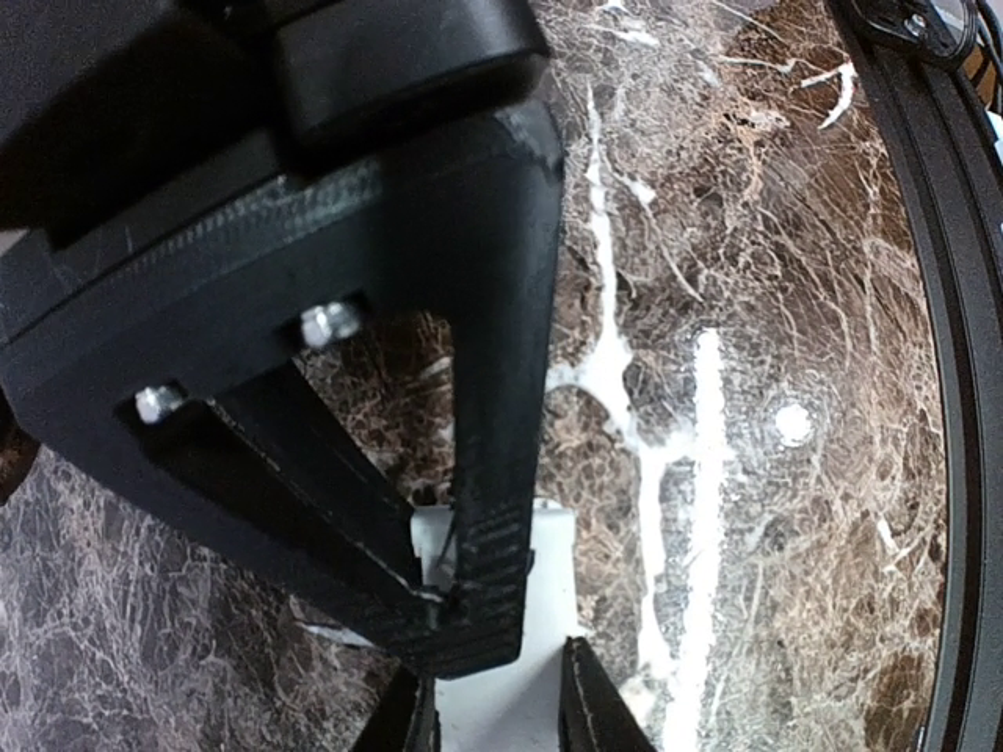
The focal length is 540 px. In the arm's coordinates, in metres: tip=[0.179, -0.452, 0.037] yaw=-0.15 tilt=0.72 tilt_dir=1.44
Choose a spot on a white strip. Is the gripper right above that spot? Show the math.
White strip: pixel (687, 688)
Where the gripper would land: (501, 659)
Offset right in the picture ≈ 0.045 m
Offset up in the picture ≈ -0.016 m
Picture right, in the arm's axes = (cos(yaw), sin(yaw)) = (cos(-0.15), sin(-0.15)) = (0.989, -0.149)
Picture up, in the arm's axes = (-sin(yaw), cos(yaw)) = (0.149, 0.989)
Move = offset right × picture right + offset up × picture up = 0.045 × (0.989, -0.149) + (-0.016) × (0.149, 0.989) = (0.042, -0.023) m
Target = tip + move = (0.179, -0.452) + (0.042, -0.023) = (0.221, -0.475) m
Length of the move = √(0.042² + (-0.023)²) = 0.048 m
Lined up (within 0.02 m)? 0.048 ≥ 0.02, so no
